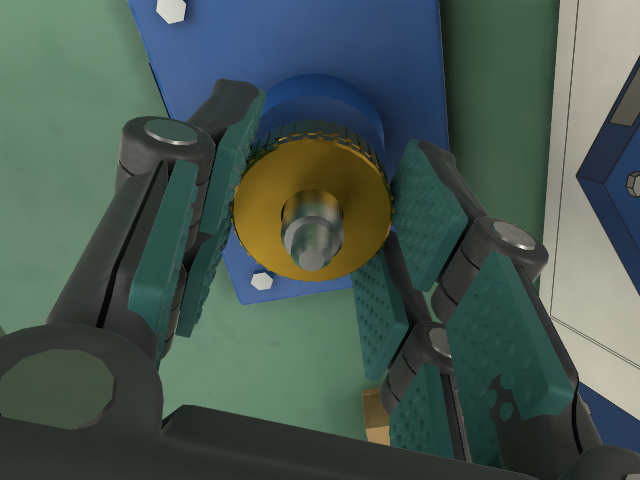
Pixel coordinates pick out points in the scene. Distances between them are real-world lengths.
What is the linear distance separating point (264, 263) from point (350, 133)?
4.4cm

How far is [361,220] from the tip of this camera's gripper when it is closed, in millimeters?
14

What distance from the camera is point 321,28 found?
158 mm

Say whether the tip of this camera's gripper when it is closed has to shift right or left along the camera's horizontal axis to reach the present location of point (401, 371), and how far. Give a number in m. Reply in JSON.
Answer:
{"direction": "right", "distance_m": 0.021}

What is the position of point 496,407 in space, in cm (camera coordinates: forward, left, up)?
(6.9, -2.5, -2.4)

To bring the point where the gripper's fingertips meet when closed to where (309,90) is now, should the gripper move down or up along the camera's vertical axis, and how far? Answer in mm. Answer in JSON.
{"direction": "up", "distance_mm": 42}

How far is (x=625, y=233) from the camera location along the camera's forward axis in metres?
0.175

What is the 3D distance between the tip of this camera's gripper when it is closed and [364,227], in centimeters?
1.5

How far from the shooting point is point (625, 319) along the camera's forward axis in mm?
190

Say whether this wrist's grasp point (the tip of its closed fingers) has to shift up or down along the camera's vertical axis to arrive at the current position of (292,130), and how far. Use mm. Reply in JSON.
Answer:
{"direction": "up", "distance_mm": 24}

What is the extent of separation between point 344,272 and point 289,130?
44 millimetres

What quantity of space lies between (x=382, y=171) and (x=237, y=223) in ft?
0.137

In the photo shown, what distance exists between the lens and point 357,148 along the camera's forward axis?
12.4cm

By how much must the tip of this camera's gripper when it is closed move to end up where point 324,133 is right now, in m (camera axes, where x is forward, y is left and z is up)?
(-0.005, -0.003, 0.023)

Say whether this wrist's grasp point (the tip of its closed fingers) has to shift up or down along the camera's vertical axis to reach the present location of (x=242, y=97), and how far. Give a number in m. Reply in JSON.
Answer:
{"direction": "up", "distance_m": 0.029}

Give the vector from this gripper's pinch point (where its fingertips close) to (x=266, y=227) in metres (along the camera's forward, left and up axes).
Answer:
(0.003, 0.013, -0.002)

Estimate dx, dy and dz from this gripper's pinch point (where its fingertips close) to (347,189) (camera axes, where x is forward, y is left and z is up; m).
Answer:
(-0.003, -0.009, 0.008)

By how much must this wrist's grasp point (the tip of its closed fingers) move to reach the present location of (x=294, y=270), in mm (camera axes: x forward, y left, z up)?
(11, 5, -14)

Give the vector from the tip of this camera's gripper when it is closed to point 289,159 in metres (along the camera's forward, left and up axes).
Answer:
(-0.007, 0.006, 0.015)

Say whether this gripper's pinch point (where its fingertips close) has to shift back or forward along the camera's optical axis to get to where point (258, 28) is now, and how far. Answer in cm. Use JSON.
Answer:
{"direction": "forward", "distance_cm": 2.9}
